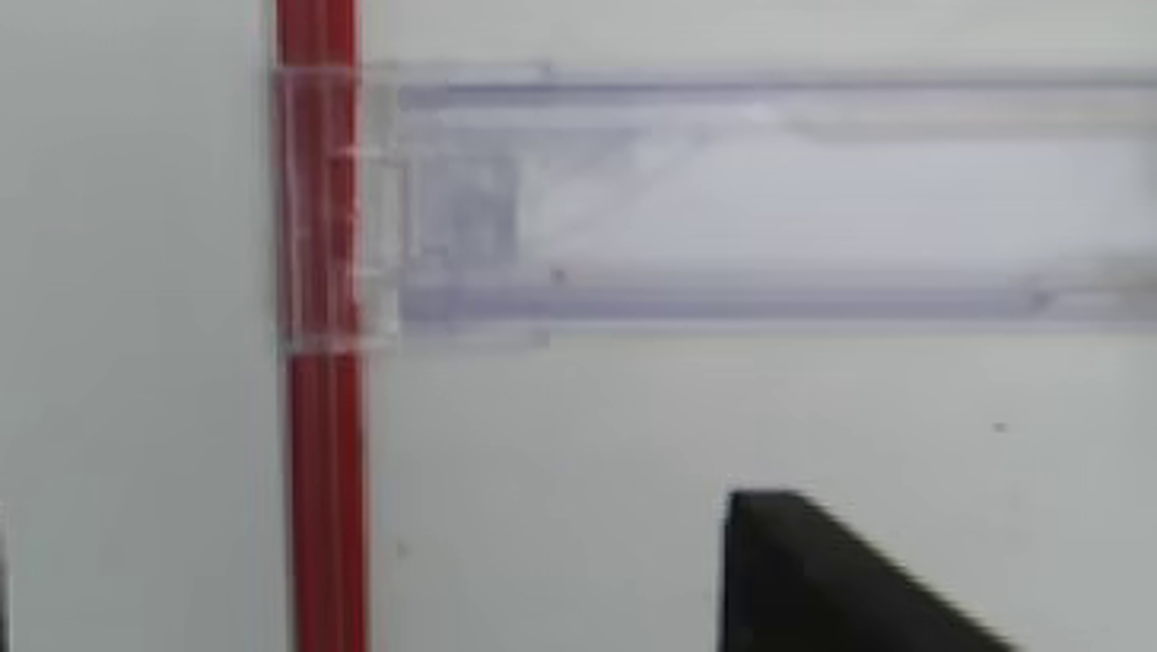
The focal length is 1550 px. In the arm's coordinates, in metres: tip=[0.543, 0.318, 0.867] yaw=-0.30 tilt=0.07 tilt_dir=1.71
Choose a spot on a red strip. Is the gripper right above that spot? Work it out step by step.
Red strip: pixel (341, 542)
Going straight down, the gripper lands at: (372, 236)
Error right in the image: about -0.005 m
Error up in the image: about -0.047 m
Image right, in the arm's axes = (cos(yaw), sin(yaw)) = (cos(-0.30), sin(-0.30)) = (0.955, -0.296)
Image up, in the arm's axes = (-sin(yaw), cos(yaw)) = (0.296, 0.955)
Move = error right * image right + error up * image up = -0.005 * (0.955, -0.296) + (-0.047) * (0.296, 0.955) = (-0.019, -0.043) m
Goal = tip + move = (0.543, 0.318) + (-0.019, -0.043) = (0.524, 0.275) m
Length of the move = sqrt((-0.019)^2 + (-0.043)^2) = 0.047 m
Lined up (within 0.02 m)? 0.047 >= 0.02, so no
